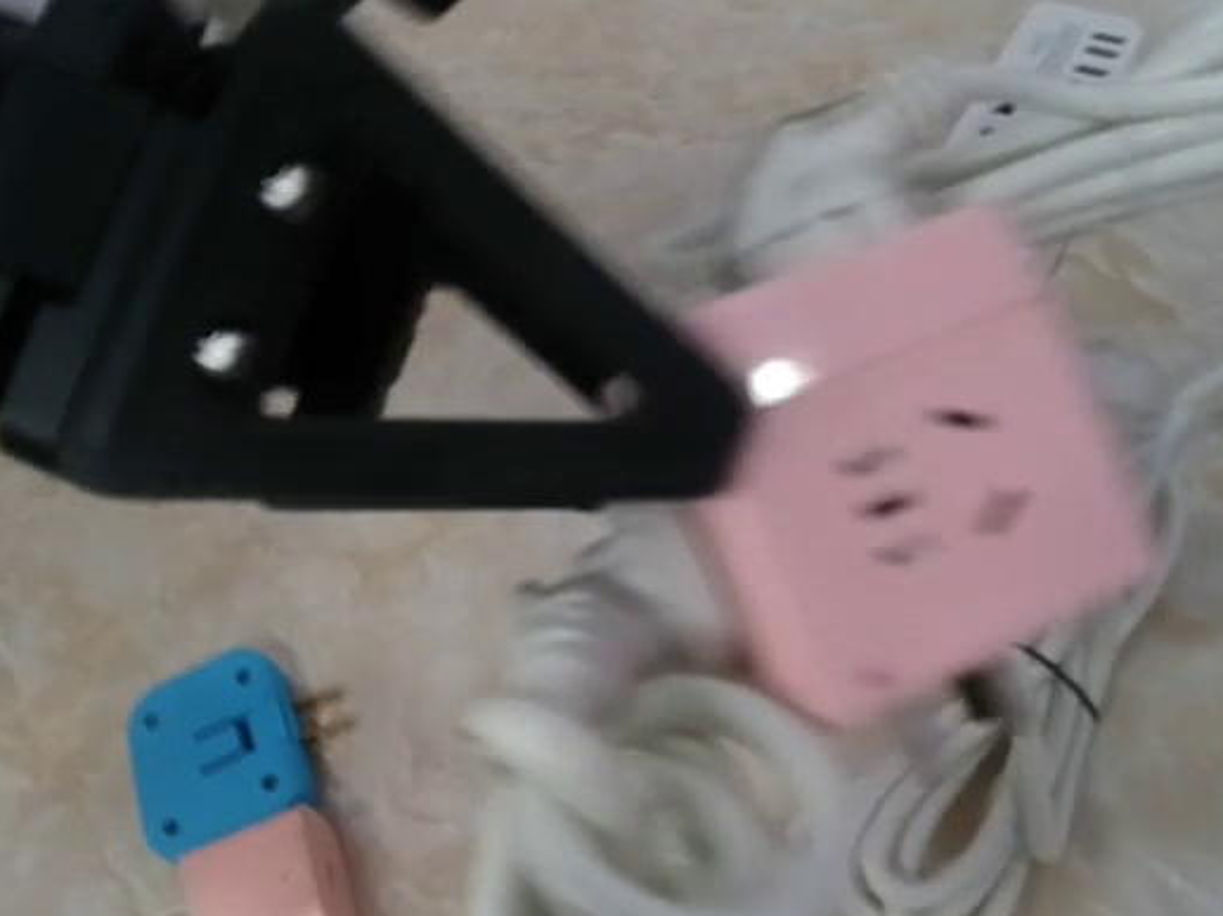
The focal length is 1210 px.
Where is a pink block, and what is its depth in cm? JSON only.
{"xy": [930, 502], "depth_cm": 15.9}
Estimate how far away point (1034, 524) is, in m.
0.160
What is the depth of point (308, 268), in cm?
14.4
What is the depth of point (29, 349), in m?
0.133
